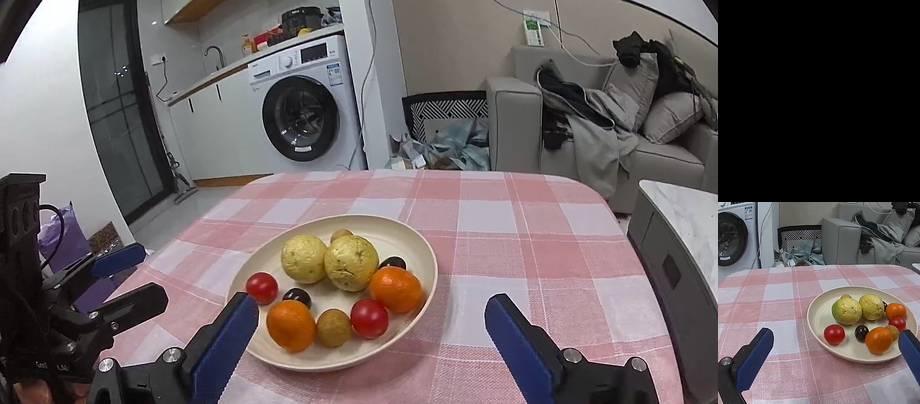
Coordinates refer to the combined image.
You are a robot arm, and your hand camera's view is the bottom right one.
[request] Is the tablecloth @ (781, 309) or the washing machine @ (727, 236) the nearer one?
[reply] the tablecloth
[request] Is the grey sofa @ (841, 242) or the cream plate @ (814, 318) the nearer one?
[reply] the cream plate
[request] Is the point at (757, 218) or the point at (746, 374) the nearer one?
[reply] the point at (746, 374)
[request] Is the point at (775, 234) or the point at (892, 248) the nearer one?
[reply] the point at (892, 248)
[request] Is the point at (839, 327) or the point at (765, 221) the nearer one?
[reply] the point at (839, 327)
[request] What's the camera's distance to the point at (866, 247)?
[reply] 42.0in
